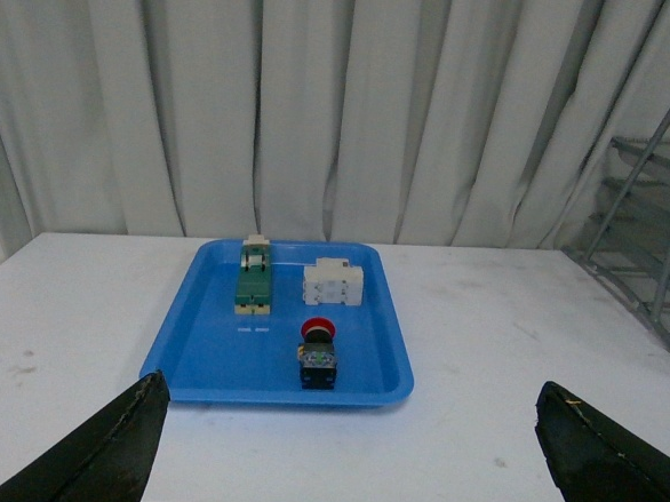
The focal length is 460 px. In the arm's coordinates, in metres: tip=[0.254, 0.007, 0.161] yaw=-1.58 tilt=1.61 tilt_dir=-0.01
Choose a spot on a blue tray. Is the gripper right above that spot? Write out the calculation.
Blue tray: at (218, 355)
Spot straight below the gripper: below the image
Offset right in the image ≈ -0.095 m
Offset up in the image ≈ 0.331 m
Image right, in the arm's axes = (cos(yaw), sin(yaw)) = (cos(-1.58), sin(-1.58)) = (-0.009, -1.000)
Image up, in the arm's axes = (-sin(yaw), cos(yaw)) = (1.000, -0.009)
Move = offset right · image right + offset up · image up = -0.095 · (-0.009, -1.000) + 0.331 · (1.000, -0.009) = (0.332, 0.092) m
Target = tip + move = (0.254, 0.007) + (0.332, 0.092) = (0.586, 0.099) m
Length of the move = √(0.332² + 0.092²) = 0.345 m
Lined up (within 0.02 m)? 0.345 ≥ 0.02, so no
